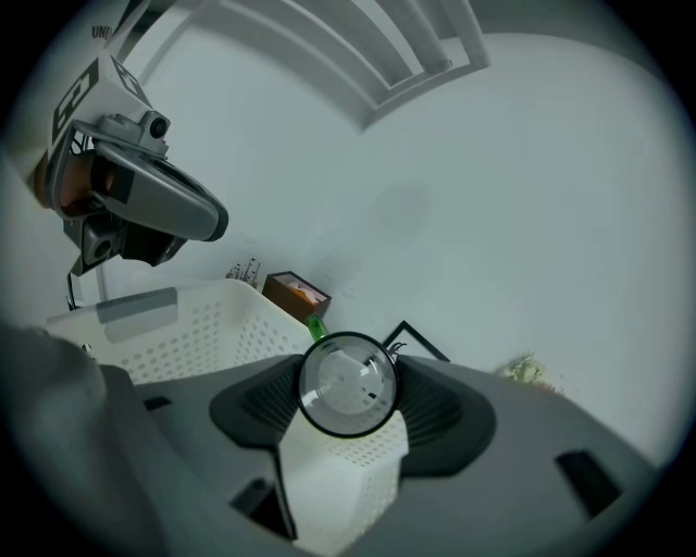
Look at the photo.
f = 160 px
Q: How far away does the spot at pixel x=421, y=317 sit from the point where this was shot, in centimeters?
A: approximately 34.6 cm
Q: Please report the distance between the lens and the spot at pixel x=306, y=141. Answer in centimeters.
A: approximately 52.5 cm
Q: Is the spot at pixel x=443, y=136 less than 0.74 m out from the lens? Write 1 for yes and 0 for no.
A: 1
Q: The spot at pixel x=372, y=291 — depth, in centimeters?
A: approximately 45.7 cm
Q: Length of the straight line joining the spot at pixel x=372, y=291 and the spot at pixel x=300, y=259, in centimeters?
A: approximately 37.2 cm
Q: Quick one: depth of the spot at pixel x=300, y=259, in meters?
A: approximately 0.684 m
